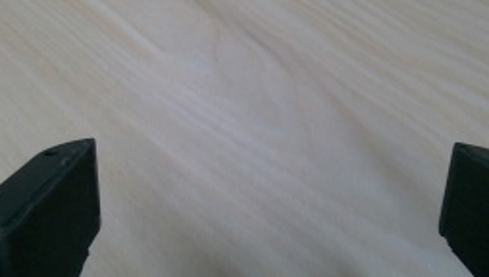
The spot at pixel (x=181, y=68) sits 16.6 centimetres from the camera.
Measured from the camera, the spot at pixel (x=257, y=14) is 18.1 centimetres away.
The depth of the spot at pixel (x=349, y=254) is 13.4 centimetres.
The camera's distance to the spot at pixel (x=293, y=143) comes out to 15.2 centimetres.
